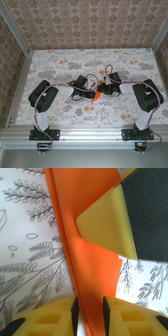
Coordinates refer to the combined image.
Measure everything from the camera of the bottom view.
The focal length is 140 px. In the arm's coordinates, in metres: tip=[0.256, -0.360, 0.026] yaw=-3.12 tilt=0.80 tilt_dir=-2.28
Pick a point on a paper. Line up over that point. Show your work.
Paper: pixel (94, 273)
Going straight down, the gripper lands at: (84, 300)
Error right in the image ≈ 0.007 m
Error up in the image ≈ 0.020 m
Image right, in the arm's axes = (cos(yaw), sin(yaw)) = (cos(-3.12), sin(-3.12)) = (-1.000, -0.022)
Image up, in the arm's axes = (-sin(yaw), cos(yaw)) = (0.022, -1.000)
Move = error right × image right + error up × image up = 0.007 × (-1.000, -0.022) + 0.020 × (0.022, -1.000) = (-0.007, -0.020) m
Goal = tip + move = (0.256, -0.360) + (-0.007, -0.020) = (0.249, -0.380) m
Distance to move = √((-0.007)² + (-0.020)²) = 0.021 m
Lined up before moving (within 0.02 m)? 0.021 ≥ 0.02, so no
